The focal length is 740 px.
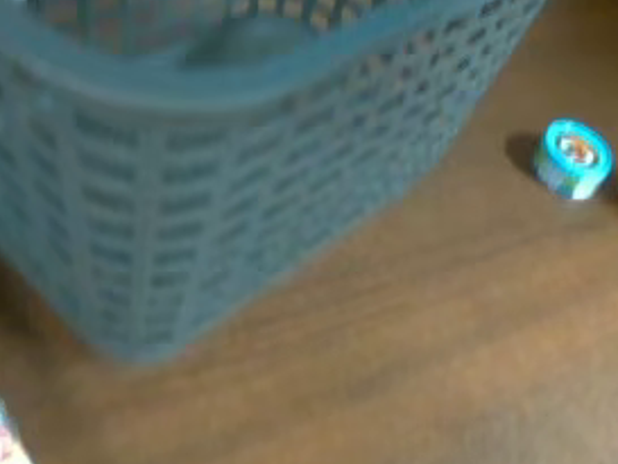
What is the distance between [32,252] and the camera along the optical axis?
0.431 m

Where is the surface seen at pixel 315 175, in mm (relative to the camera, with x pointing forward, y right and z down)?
(412, 5, -31)

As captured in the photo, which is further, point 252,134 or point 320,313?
point 320,313

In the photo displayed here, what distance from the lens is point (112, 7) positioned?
0.592 meters

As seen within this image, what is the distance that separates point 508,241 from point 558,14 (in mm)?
440

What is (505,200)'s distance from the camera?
0.677m

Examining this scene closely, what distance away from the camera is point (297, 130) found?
0.344m

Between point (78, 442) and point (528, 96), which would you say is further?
point (528, 96)

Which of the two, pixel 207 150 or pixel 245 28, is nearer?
pixel 207 150

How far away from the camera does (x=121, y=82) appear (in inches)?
9.74

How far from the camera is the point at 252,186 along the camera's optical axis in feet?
1.180

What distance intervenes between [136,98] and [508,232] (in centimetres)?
47.0

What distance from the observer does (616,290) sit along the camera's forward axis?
63.4 cm

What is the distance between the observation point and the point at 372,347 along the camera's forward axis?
1.771ft

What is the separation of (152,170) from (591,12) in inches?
33.21

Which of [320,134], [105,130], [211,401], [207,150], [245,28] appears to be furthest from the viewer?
[245,28]

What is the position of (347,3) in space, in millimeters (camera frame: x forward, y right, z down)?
(679, 37, -209)

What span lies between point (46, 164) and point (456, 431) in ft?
1.072

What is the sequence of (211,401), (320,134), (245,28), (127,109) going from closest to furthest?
(127,109), (320,134), (211,401), (245,28)

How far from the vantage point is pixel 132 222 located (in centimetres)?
33.8

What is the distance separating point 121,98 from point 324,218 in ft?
0.834

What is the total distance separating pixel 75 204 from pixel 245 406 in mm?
206

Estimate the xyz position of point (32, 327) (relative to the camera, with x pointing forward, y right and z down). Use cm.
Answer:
(49.7, -17.5, 6.1)
